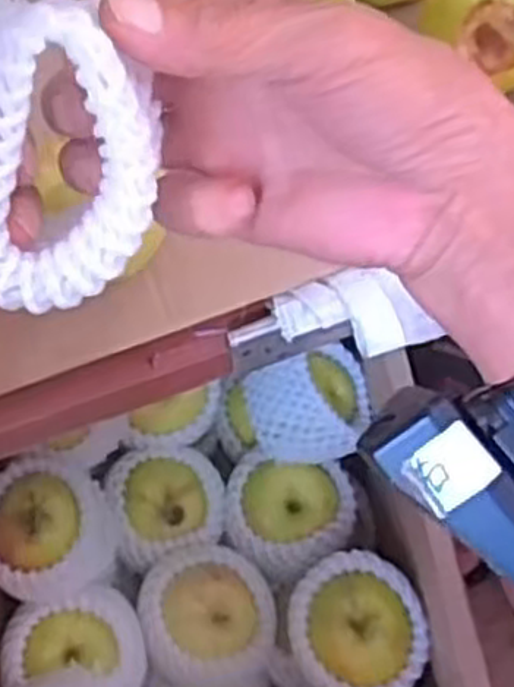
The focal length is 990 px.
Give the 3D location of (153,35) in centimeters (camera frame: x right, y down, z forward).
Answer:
(-2.8, -8.4, 26.2)

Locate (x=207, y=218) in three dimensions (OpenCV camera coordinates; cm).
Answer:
(-1.6, -3.9, 31.1)

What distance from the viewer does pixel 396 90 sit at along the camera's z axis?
0.278 metres

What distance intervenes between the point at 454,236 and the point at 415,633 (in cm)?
36.2

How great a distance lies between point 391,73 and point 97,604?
414 millimetres

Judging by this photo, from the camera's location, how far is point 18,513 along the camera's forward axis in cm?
57.1

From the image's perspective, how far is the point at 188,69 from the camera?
268 millimetres

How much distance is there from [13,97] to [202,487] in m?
0.439

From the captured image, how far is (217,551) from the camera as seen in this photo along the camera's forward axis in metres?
0.643

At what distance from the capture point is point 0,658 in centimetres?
59.2

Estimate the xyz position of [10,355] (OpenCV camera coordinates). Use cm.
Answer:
(-10.9, 0.5, 43.9)

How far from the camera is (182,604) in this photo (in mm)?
623

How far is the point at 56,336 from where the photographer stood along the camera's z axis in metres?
0.441

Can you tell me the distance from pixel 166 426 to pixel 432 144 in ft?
1.328

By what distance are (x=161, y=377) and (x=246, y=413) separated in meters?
0.228

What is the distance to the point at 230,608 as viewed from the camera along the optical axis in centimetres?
62.8

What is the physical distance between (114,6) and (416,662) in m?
0.453

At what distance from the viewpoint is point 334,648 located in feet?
1.974
